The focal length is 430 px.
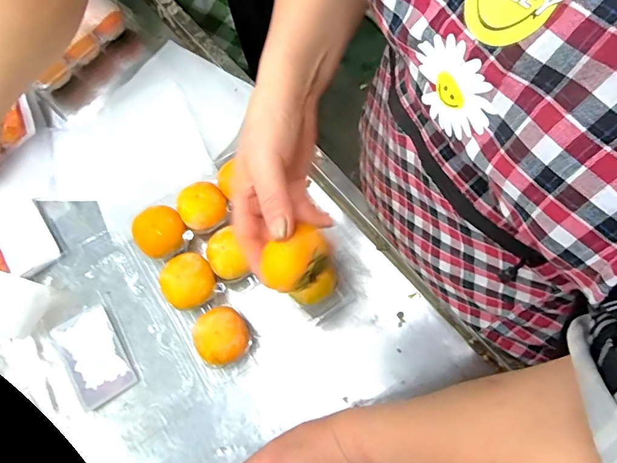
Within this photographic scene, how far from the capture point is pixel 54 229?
0.531 m

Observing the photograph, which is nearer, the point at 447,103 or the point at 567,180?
the point at 567,180

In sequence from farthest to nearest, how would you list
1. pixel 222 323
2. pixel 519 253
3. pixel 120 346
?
pixel 120 346 → pixel 222 323 → pixel 519 253

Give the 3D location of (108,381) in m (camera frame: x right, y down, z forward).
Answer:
(-0.210, 0.157, 0.447)

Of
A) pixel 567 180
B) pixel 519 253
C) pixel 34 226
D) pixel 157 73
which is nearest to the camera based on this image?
pixel 567 180

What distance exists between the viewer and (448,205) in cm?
29.6

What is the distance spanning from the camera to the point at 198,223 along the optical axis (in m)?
0.460

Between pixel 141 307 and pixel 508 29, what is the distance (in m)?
0.443

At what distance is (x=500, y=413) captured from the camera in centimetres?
25.0

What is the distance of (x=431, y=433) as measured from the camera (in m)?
0.284

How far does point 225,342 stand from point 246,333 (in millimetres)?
23

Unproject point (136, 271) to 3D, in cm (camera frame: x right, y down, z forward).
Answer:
(-19.6, 4.5, 48.5)

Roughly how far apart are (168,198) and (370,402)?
31.2 centimetres

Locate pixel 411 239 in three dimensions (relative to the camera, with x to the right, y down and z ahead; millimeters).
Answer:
(90, 7, 369)

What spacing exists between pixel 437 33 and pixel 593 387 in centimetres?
17.8

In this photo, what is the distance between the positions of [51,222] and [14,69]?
0.594 ft

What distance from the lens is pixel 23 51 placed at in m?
0.447

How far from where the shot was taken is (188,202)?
1.531 ft

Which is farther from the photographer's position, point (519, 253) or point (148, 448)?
point (148, 448)

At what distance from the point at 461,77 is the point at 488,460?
211mm

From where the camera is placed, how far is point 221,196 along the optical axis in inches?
18.69

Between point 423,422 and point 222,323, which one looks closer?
point 423,422

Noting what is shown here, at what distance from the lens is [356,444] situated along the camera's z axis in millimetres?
344
